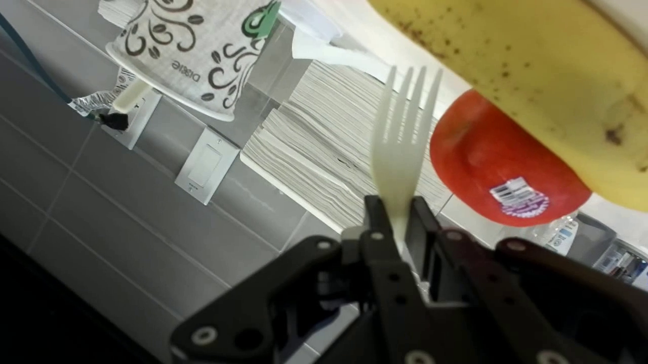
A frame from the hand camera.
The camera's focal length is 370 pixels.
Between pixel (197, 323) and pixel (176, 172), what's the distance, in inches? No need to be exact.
The actual distance between pixel (197, 323) and pixel (176, 172) is close to 24 in.
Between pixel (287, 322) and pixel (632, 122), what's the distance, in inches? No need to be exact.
The actual distance between pixel (287, 322) and pixel (632, 122) is close to 5 in.
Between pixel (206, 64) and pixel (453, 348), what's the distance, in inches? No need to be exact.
The actual distance between pixel (206, 64) and pixel (453, 348) is close to 8 in.
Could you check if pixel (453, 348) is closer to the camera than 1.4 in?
no
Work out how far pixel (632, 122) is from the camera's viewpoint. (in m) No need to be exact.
In camera coordinates, pixel (632, 122) has a depth of 0.11 m.
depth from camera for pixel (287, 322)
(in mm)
Pixel (287, 322) lies at roughly 101 mm from the camera.
